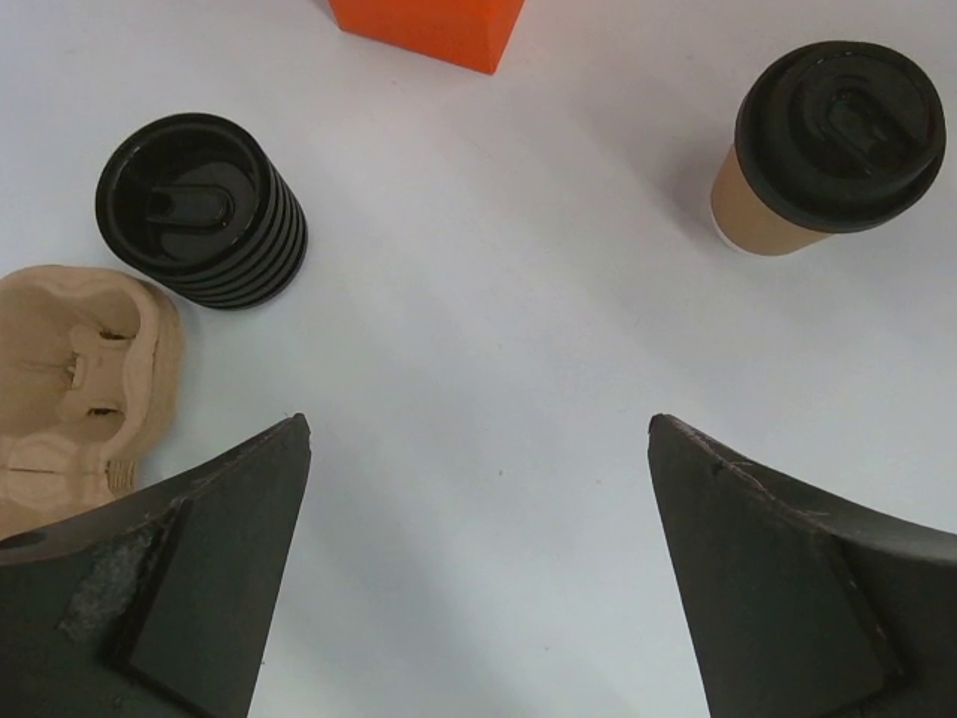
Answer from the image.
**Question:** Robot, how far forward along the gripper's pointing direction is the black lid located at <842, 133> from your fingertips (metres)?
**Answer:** 0.152

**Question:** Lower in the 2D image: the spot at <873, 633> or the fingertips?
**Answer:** the spot at <873, 633>

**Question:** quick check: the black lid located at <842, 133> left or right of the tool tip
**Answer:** right

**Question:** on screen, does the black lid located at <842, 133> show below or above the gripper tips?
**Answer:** above

